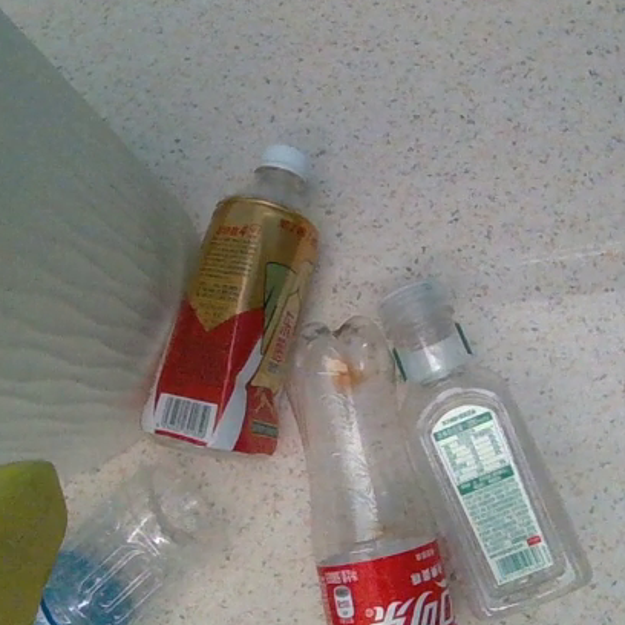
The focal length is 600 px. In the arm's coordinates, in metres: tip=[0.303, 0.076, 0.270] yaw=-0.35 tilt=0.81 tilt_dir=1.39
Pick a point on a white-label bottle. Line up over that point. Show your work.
White-label bottle: pixel (477, 469)
Spot straight below the gripper: (434, 482)
Error right in the image ≈ 0.019 m
Error up in the image ≈ 0.005 m
Image right, in the arm's axes = (cos(yaw), sin(yaw)) = (cos(-0.35), sin(-0.35)) = (0.939, -0.343)
Image up, in the arm's axes = (-sin(yaw), cos(yaw)) = (0.343, 0.939)
Move = error right × image right + error up × image up = 0.019 × (0.939, -0.343) + 0.005 × (0.343, 0.939) = (0.020, -0.002) m
Target = tip + move = (0.303, 0.076) + (0.020, -0.002) = (0.323, 0.074) m
Distance to move = √(0.020² + (-0.002)²) = 0.02010 m
Lined up already (within 0.02 m)? 0.02010 ≥ 0.02, so no
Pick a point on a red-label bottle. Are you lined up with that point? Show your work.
Red-label bottle: pixel (343, 423)
Spot straight below the gripper: (434, 482)
Error right in the image ≈ -0.045 m
Error up in the image ≈ 0.028 m
Image right, in the arm's axes = (cos(yaw), sin(yaw)) = (cos(-0.35), sin(-0.35)) = (0.939, -0.343)
Image up, in the arm's axes = (-sin(yaw), cos(yaw)) = (0.343, 0.939)
Move = error right × image right + error up × image up = -0.045 × (0.939, -0.343) + 0.028 × (0.343, 0.939) = (-0.033, 0.042) m
Target = tip + move = (0.303, 0.076) + (-0.033, 0.042) = (0.270, 0.118) m
Distance to move = √((-0.033)² + 0.042²) = 0.053 m
Lined up (within 0.02 m)? 0.053 ≥ 0.02, so no
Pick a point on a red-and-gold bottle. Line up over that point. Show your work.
Red-and-gold bottle: pixel (232, 339)
Spot straight below the gripper: (434, 482)
Error right in the image ≈ -0.098 m
Error up in the image ≈ 0.070 m
Image right, in the arm's axes = (cos(yaw), sin(yaw)) = (cos(-0.35), sin(-0.35)) = (0.939, -0.343)
Image up, in the arm's axes = (-sin(yaw), cos(yaw)) = (0.343, 0.939)
Move = error right × image right + error up × image up = -0.098 × (0.939, -0.343) + 0.070 × (0.343, 0.939) = (-0.068, 0.099) m
Target = tip + move = (0.303, 0.076) + (-0.068, 0.099) = (0.235, 0.175) m
Distance to move = √((-0.068)² + 0.099²) = 0.120 m
Lined up already (within 0.02 m)? 0.120 ≥ 0.02, so no
